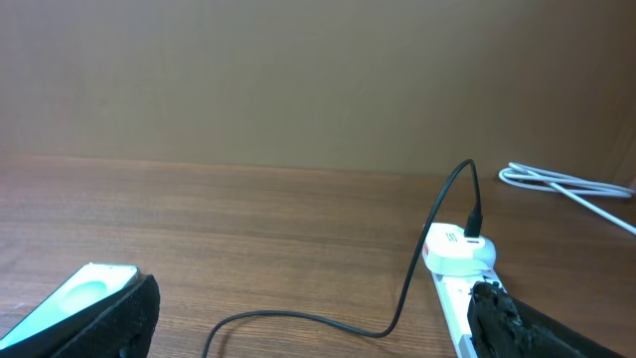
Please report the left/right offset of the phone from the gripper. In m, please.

left by 0.233 m

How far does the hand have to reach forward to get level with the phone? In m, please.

0.195 m

